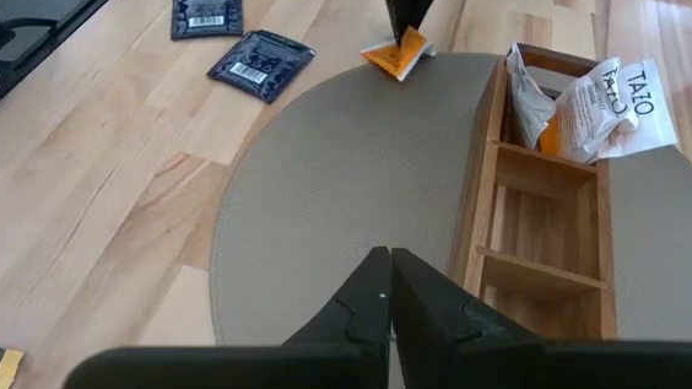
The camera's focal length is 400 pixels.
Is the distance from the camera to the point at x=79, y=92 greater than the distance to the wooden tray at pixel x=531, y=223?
yes
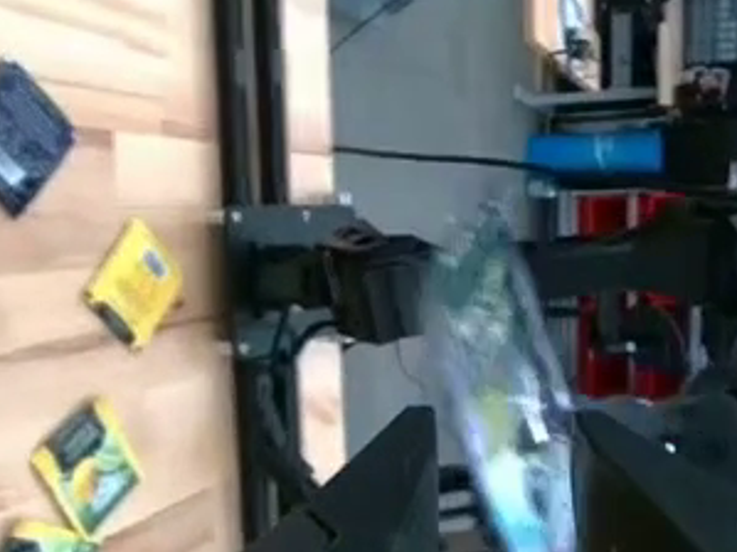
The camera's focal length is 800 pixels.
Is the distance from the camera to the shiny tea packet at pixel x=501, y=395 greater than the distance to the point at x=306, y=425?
no
